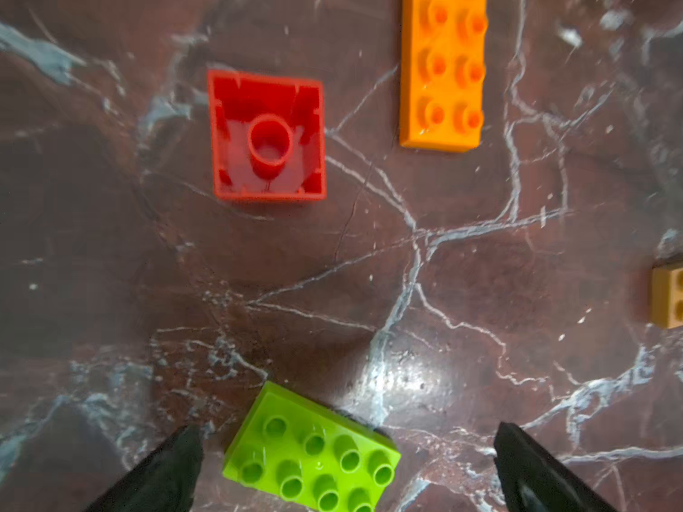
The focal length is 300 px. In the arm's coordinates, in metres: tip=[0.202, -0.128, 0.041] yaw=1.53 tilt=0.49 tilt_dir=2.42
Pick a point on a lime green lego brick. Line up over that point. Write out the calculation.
Lime green lego brick: at (312, 457)
Where the gripper would land: (322, 389)
Offset right in the picture ~ -0.007 m
Offset up in the picture ~ -0.017 m
Picture right, in the arm's axes = (cos(yaw), sin(yaw)) = (cos(1.53), sin(1.53)) = (0.041, 0.999)
Picture up, in the arm's axes = (-sin(yaw), cos(yaw)) = (-0.999, 0.041)
Move = offset right * picture right + offset up * picture up = -0.007 * (0.041, 0.999) + (-0.017) * (-0.999, 0.041) = (0.017, -0.008) m
Target = tip + move = (0.202, -0.128) + (0.017, -0.008) = (0.219, -0.136) m
Length of the move = sqrt(0.017**2 + (-0.008)**2) = 0.019 m
Lined up before moving (within 0.02 m)? 0.019 < 0.02, so yes
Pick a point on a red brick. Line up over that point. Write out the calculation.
Red brick: at (267, 135)
Where the gripper would land: (322, 389)
Offset right in the picture ~ -0.021 m
Offset up in the picture ~ 0.088 m
Picture right, in the arm's axes = (cos(yaw), sin(yaw)) = (cos(1.53), sin(1.53)) = (0.041, 0.999)
Picture up, in the arm's axes = (-sin(yaw), cos(yaw)) = (-0.999, 0.041)
Move = offset right * picture right + offset up * picture up = -0.021 * (0.041, 0.999) + 0.088 * (-0.999, 0.041) = (-0.089, -0.017) m
Target = tip + move = (0.202, -0.128) + (-0.089, -0.017) = (0.113, -0.145) m
Length of the move = sqrt((-0.089)**2 + (-0.017)**2) = 0.091 m
Lined up before moving (within 0.02 m)? 0.091 >= 0.02, so no
